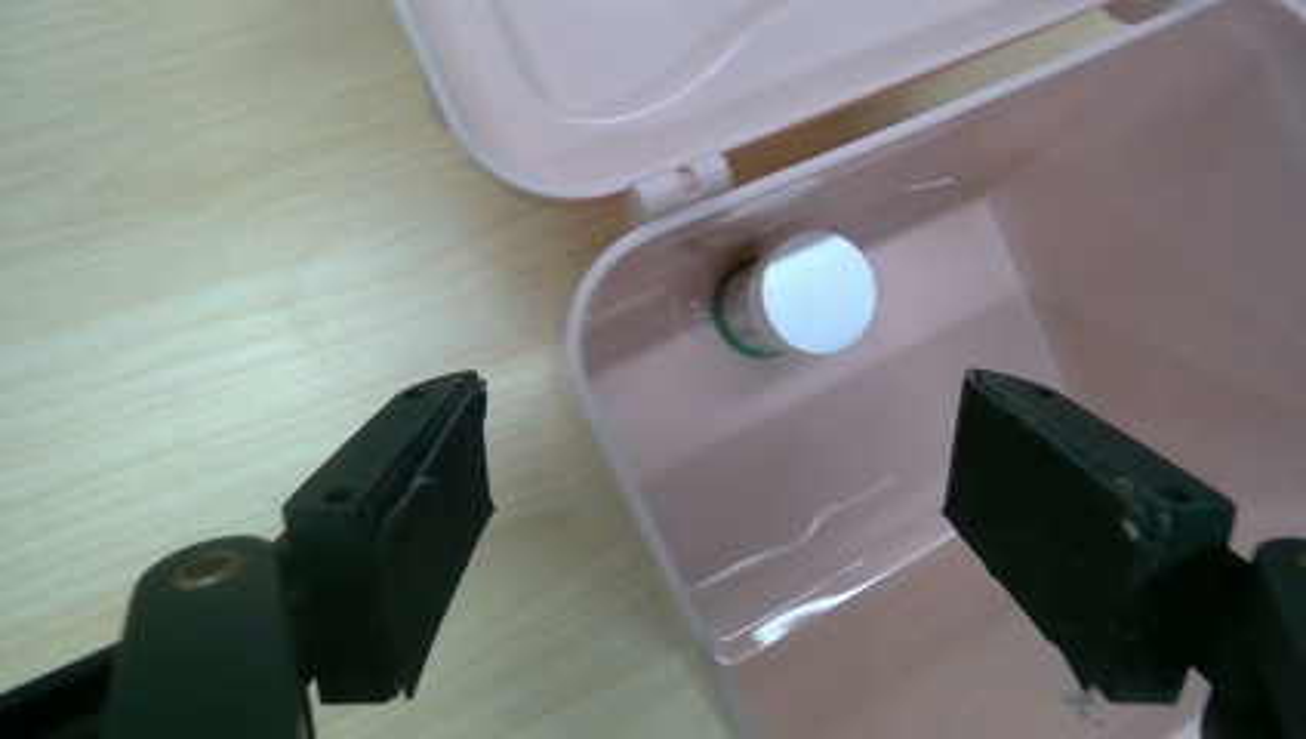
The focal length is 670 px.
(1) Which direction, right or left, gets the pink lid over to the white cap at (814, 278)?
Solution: Right
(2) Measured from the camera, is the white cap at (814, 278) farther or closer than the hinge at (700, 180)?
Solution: Farther
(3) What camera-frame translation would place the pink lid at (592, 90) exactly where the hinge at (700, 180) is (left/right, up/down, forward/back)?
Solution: 24 mm to the right, 29 mm down, 28 mm back
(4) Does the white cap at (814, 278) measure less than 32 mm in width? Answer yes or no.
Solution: No
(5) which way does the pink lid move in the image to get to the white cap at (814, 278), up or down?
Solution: Down
